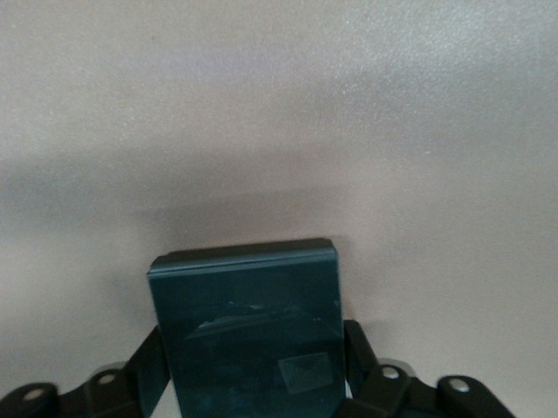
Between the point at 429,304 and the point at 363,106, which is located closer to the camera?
the point at 363,106

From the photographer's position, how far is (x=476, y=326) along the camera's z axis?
144 millimetres

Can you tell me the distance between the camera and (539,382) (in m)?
0.152

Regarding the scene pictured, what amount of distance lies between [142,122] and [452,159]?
11.6cm

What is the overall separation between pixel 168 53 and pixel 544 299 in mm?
178

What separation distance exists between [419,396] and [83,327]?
134 millimetres

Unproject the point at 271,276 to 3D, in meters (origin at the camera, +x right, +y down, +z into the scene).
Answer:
(-0.003, 0.024, 0.121)

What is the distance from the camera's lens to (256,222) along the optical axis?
0.132 meters

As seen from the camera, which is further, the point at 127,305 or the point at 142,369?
the point at 127,305

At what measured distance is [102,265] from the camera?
136 millimetres

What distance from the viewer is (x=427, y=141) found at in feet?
0.408

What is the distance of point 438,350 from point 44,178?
177 mm

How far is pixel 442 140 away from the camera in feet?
0.408

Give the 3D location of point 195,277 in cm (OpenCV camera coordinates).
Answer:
(-3.1, 2.4, 12.1)

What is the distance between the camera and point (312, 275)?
4.81 inches

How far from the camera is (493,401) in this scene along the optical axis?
0.093m

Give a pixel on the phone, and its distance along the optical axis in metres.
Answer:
(248, 334), 0.126 metres
